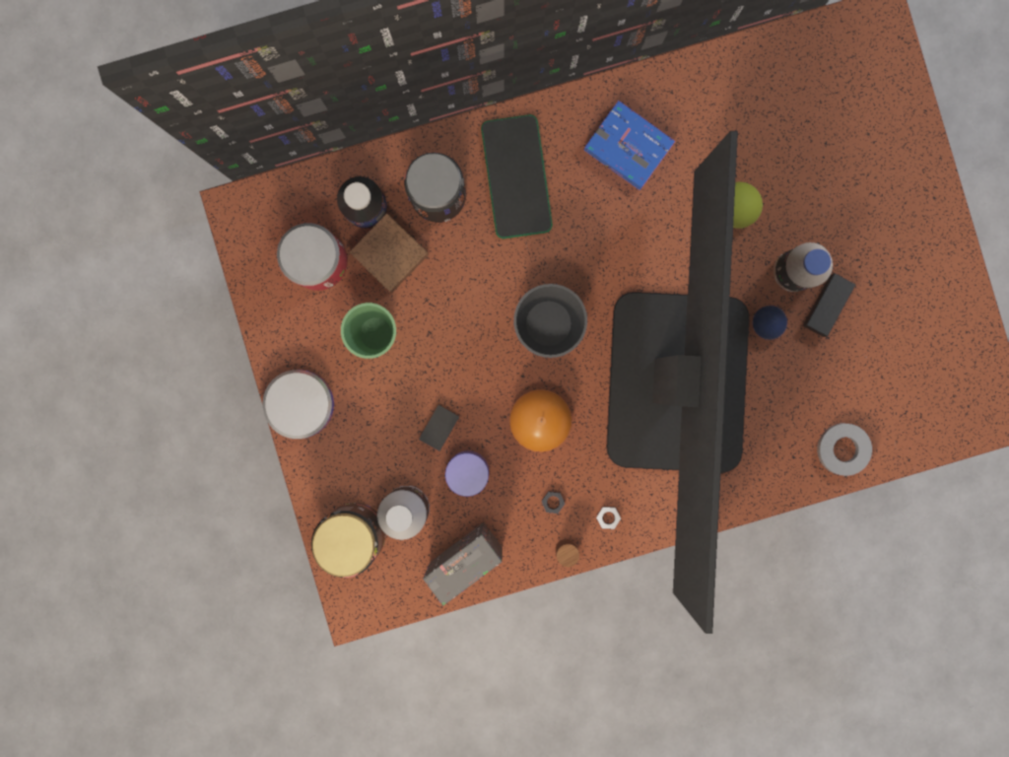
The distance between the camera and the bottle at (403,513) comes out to 6 feet.
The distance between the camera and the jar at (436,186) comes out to 6 feet.
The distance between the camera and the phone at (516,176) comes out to 7 feet.
